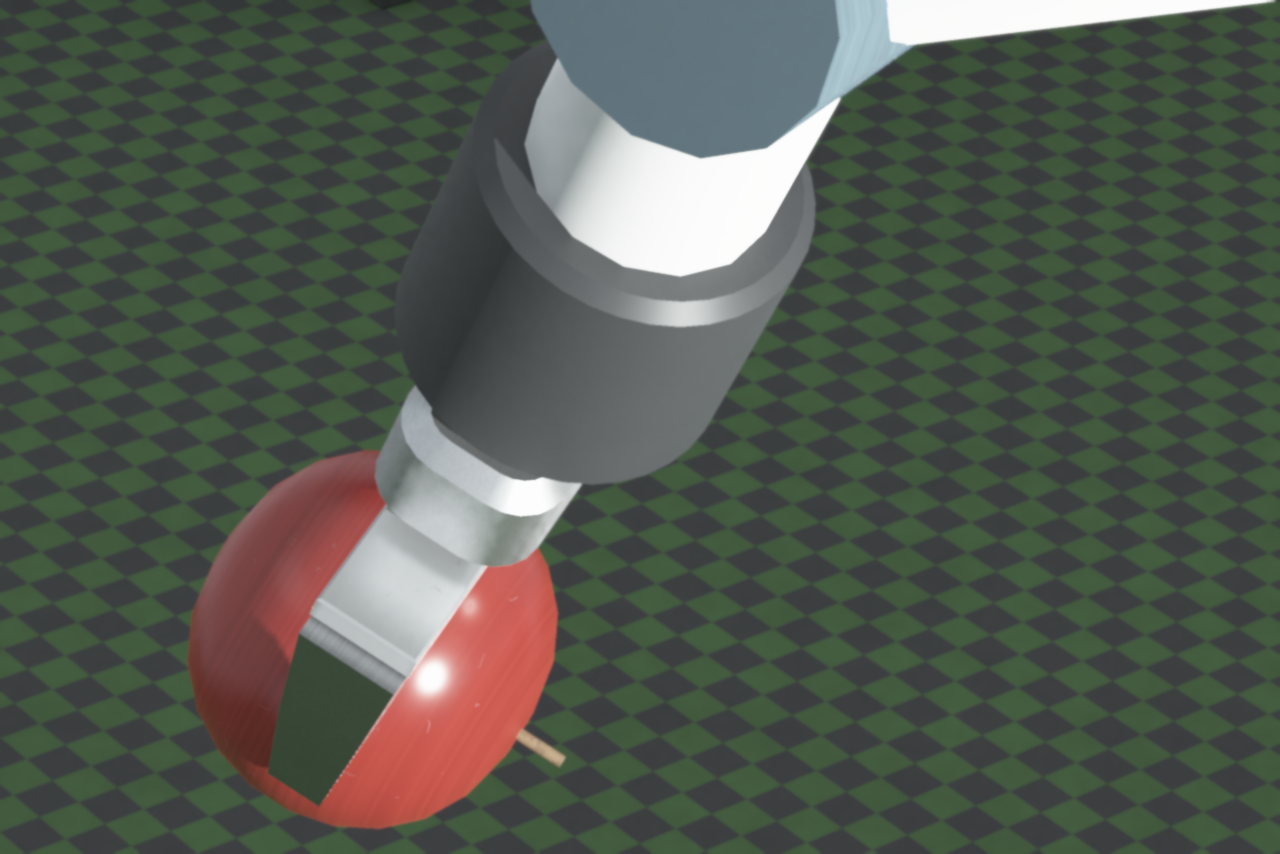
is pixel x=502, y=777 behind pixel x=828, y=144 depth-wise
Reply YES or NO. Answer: NO
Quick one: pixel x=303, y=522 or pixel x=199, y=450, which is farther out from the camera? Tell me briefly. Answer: Pixel x=199, y=450 is deeper.
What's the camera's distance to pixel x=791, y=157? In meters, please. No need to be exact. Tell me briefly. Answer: Around 0.9 m.
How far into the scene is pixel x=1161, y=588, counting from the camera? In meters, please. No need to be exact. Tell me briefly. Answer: Depth: 3.2 m.
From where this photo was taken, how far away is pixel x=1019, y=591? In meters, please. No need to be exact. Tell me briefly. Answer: That's 3.2 m.
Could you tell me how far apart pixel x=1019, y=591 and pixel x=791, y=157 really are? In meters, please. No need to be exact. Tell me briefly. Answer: Close to 2.3 m.
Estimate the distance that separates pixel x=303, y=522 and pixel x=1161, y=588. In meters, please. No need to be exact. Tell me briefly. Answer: I'd say 2.2 m.
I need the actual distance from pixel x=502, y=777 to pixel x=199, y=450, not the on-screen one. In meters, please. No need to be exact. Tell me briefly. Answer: Close to 0.4 m.
